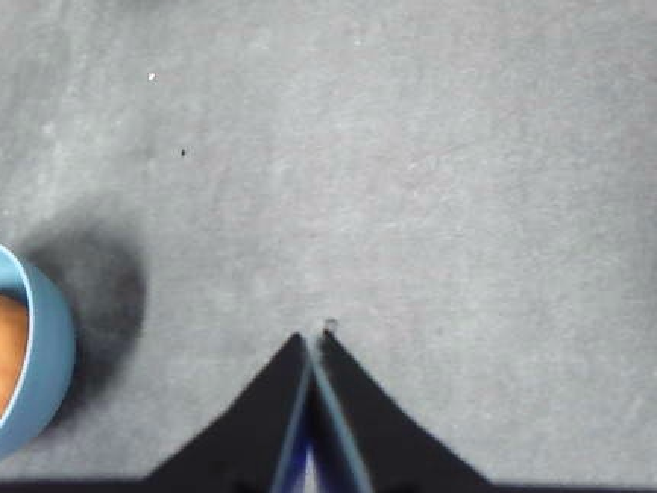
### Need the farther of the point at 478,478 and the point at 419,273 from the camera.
the point at 419,273

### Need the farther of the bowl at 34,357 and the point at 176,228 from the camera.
the point at 176,228

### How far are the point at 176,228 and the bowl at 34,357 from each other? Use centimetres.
~9.9 cm

